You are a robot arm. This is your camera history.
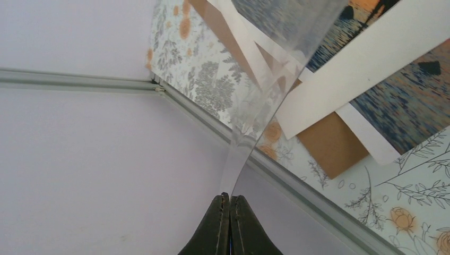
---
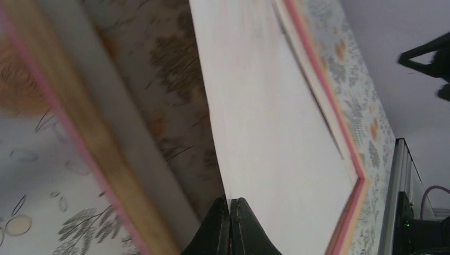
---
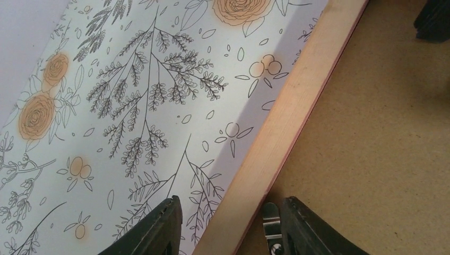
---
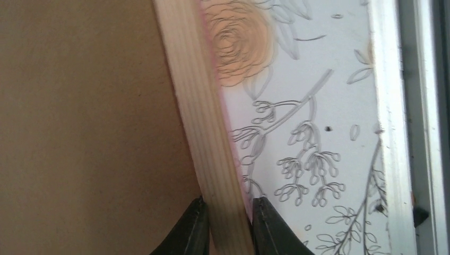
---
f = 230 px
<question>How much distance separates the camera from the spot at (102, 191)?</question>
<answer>0.117 metres</answer>
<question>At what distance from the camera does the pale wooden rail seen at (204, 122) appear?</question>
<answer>0.099 metres</answer>
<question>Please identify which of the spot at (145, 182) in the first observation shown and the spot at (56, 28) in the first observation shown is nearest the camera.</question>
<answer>the spot at (145, 182) in the first observation shown</answer>
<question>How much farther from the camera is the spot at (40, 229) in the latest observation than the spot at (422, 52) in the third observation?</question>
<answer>0.027 metres</answer>
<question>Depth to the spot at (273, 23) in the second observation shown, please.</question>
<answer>0.309 metres</answer>
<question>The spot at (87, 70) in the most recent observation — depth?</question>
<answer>0.112 metres</answer>
